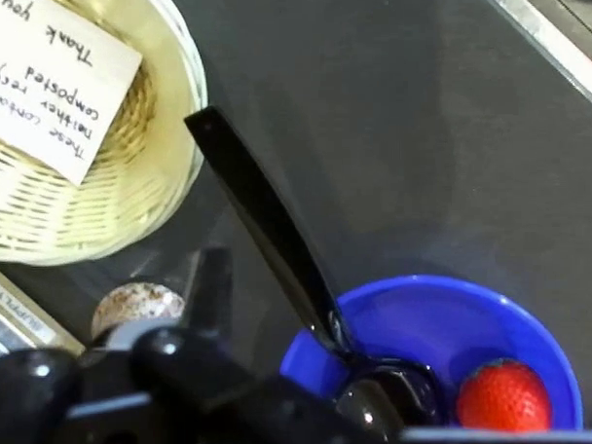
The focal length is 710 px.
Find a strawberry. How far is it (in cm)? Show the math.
Location: (506, 395)
Edge pixels: (458, 395), (548, 395)
Size in the image = 548 − 458 = 90 px
True size ≈ 4.2 cm
Depth = focal length × true size / size in the image = 710 × 4.2 / 90 = 33.1 cm
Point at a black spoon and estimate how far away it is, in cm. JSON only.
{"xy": [286, 262], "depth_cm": 32.1}
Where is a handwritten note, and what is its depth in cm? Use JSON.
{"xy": [8, 52], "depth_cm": 35.6}
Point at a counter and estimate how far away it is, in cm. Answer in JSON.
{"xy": [373, 95], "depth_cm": 34.8}
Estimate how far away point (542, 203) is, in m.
0.348
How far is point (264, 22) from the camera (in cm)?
34.7
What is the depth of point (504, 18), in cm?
33.0
